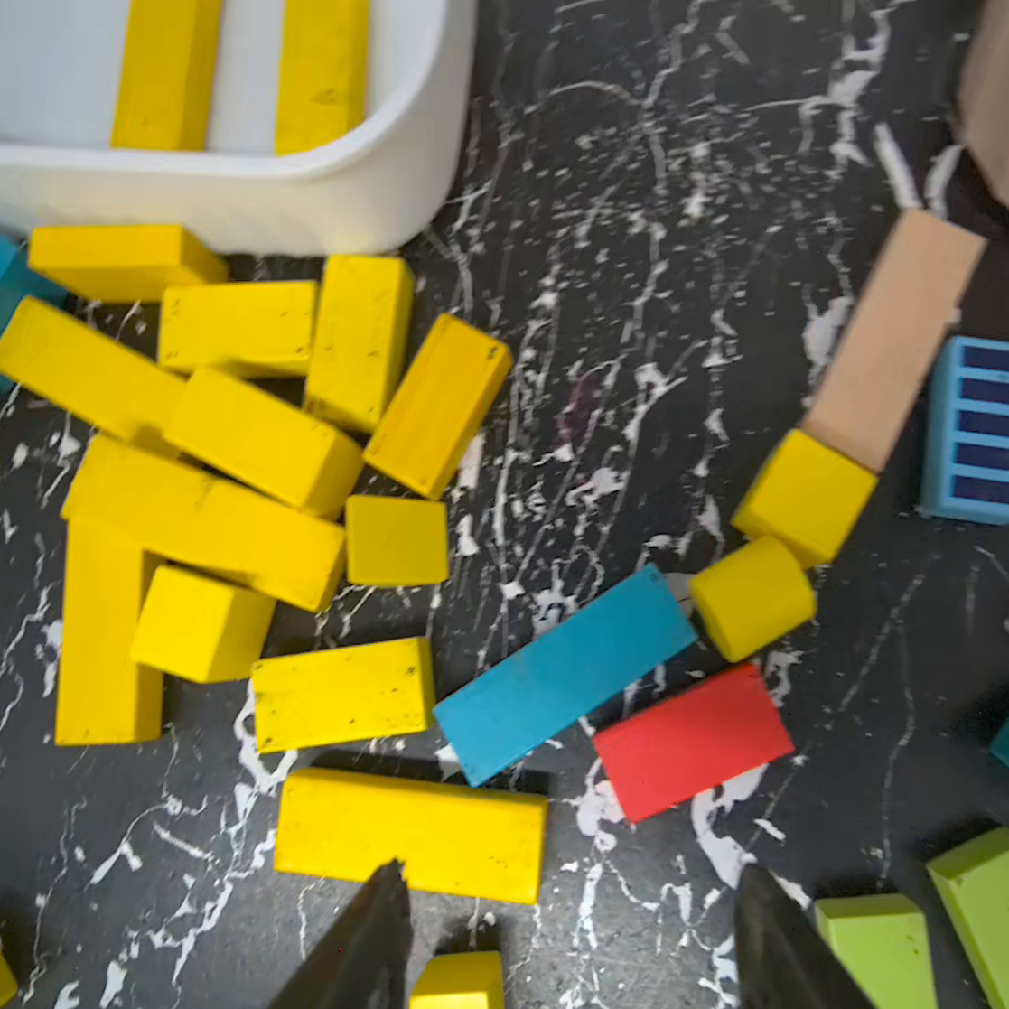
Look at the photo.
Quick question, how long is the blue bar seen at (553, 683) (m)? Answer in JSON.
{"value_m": 0.09}
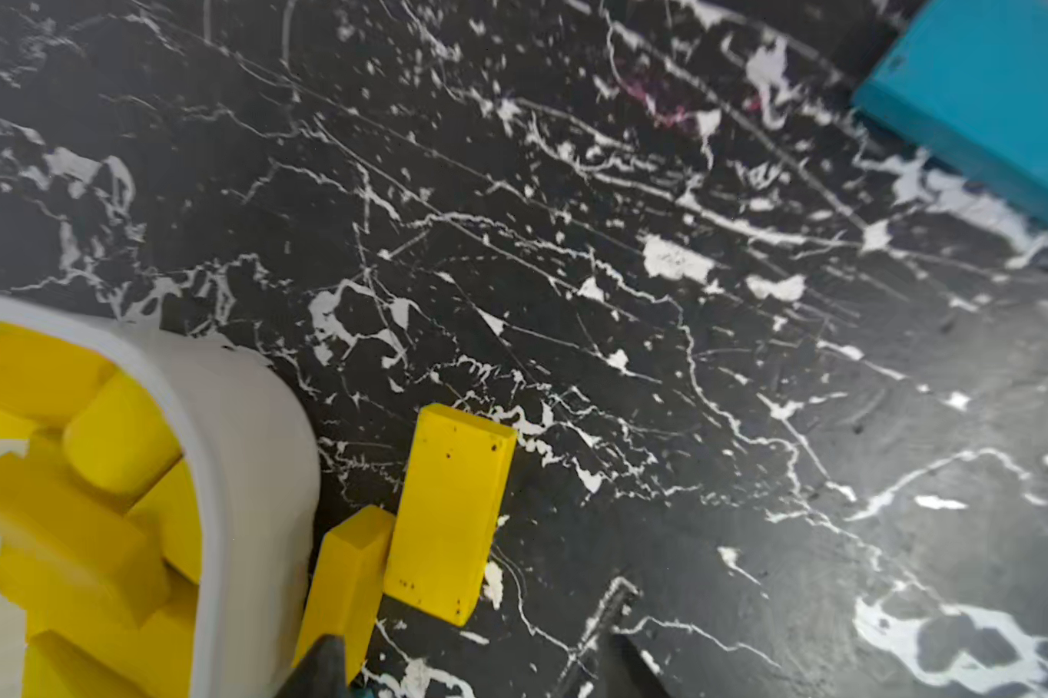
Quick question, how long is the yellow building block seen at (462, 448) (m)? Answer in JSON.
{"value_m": 0.06}
